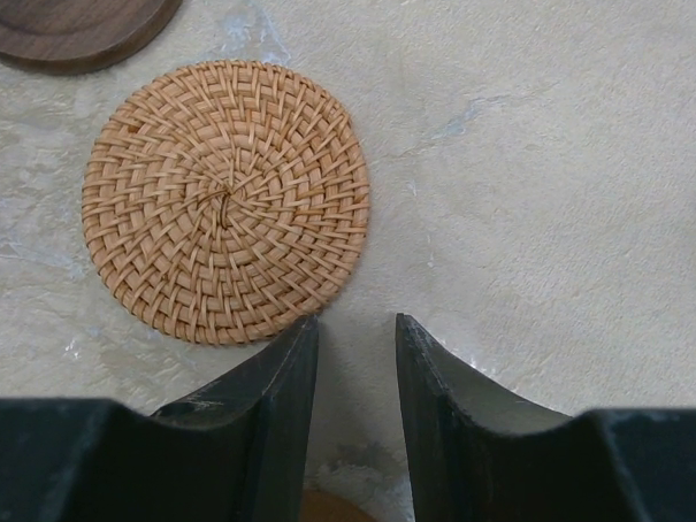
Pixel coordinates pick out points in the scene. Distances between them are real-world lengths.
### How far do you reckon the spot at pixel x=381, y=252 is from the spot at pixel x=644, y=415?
Around 12.6 centimetres.

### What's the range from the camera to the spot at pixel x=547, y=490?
Around 3.8 centimetres.

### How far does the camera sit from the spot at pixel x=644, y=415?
Around 3.3 centimetres.

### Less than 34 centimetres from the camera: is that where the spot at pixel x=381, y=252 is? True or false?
True.

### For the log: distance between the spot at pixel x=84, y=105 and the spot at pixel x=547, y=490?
Around 18.4 centimetres.

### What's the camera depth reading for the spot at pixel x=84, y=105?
Around 16.3 centimetres.

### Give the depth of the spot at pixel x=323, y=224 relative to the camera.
Around 15.3 centimetres.

